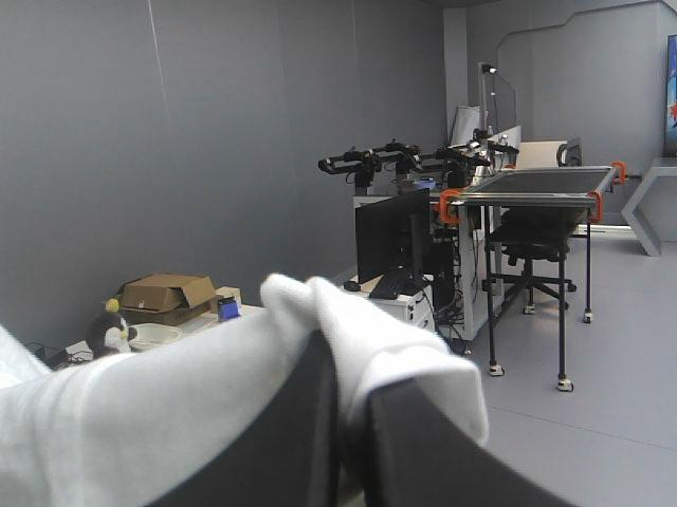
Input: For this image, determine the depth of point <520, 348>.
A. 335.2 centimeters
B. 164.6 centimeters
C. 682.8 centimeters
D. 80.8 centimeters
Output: A. 335.2 centimeters
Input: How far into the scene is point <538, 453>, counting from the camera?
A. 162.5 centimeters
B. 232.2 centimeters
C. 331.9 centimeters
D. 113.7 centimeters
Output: B. 232.2 centimeters
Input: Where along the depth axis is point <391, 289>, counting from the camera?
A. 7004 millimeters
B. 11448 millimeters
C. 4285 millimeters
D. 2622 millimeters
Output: D. 2622 millimeters
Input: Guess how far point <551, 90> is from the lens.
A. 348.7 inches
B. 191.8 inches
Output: B. 191.8 inches
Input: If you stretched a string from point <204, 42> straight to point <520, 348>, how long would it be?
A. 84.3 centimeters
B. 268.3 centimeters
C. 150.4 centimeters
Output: B. 268.3 centimeters
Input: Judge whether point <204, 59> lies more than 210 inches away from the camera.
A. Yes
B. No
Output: B. No
